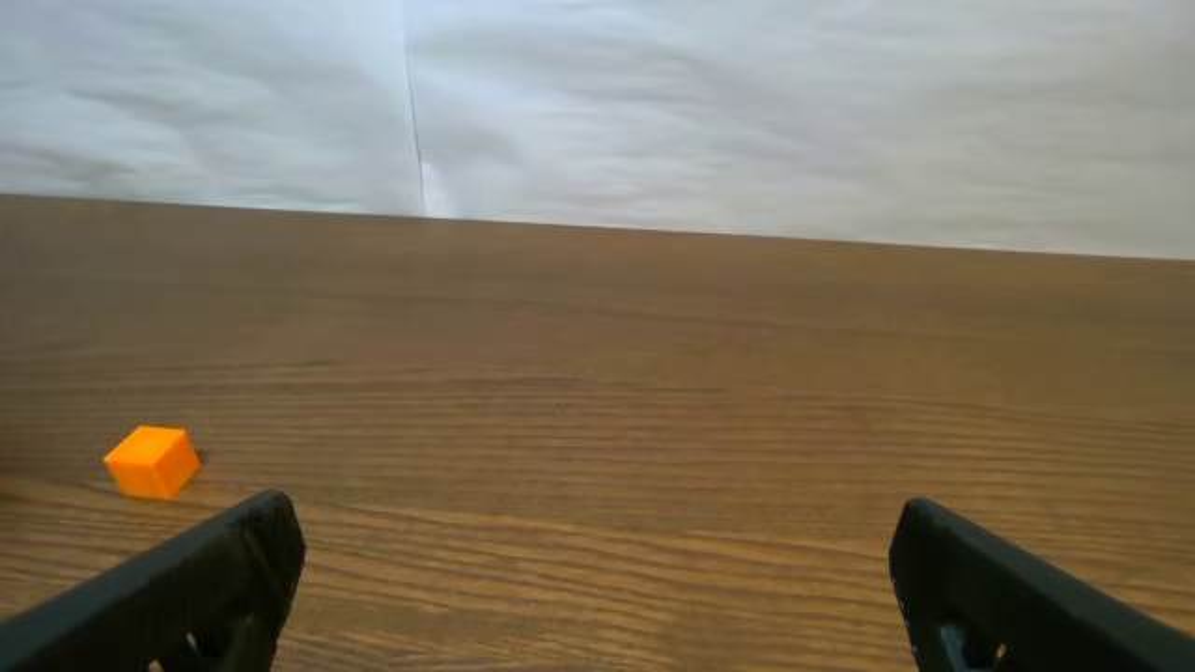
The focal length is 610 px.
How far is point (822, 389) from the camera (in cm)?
41.7
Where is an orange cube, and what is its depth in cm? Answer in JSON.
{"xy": [152, 460], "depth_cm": 31.0}
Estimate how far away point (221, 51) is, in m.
0.572
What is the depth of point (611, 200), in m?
0.623
